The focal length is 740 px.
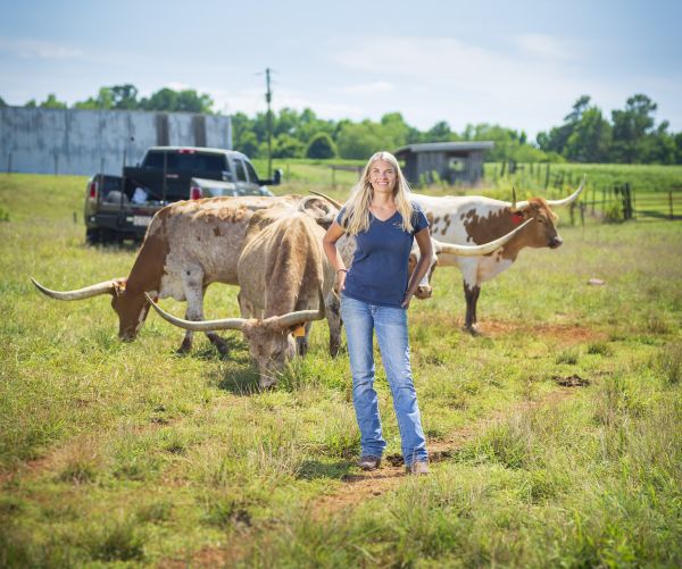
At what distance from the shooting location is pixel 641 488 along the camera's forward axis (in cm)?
426

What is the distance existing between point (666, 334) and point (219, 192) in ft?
26.6

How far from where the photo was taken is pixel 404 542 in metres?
3.59

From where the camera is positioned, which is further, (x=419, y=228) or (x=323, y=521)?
(x=419, y=228)

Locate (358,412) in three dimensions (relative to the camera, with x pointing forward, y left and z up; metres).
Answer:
(4.96, -0.12, -0.86)

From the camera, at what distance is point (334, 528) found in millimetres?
3594

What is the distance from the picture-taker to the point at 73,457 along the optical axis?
14.3ft

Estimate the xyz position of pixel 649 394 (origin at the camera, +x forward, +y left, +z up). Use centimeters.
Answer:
(675, -280, -100)

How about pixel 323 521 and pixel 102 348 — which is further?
pixel 102 348

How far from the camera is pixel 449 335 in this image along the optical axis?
9.56 metres

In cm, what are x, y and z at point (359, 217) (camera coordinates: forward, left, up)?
(476, -12, 43)

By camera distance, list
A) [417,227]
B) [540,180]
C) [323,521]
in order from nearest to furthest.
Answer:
[323,521]
[417,227]
[540,180]

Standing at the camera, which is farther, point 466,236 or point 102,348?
point 466,236

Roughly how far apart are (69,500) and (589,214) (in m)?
33.4

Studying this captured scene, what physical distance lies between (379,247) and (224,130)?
4155 cm

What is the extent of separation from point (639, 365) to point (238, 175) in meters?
10.4

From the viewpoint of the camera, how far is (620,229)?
28578mm

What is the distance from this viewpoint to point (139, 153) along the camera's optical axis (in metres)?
44.7

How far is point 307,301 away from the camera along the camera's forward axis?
22.7 feet

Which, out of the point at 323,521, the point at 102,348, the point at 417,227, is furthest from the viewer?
the point at 102,348

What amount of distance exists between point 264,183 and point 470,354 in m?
8.47

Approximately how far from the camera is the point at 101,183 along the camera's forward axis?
1620 centimetres

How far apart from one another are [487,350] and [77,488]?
18.8 feet
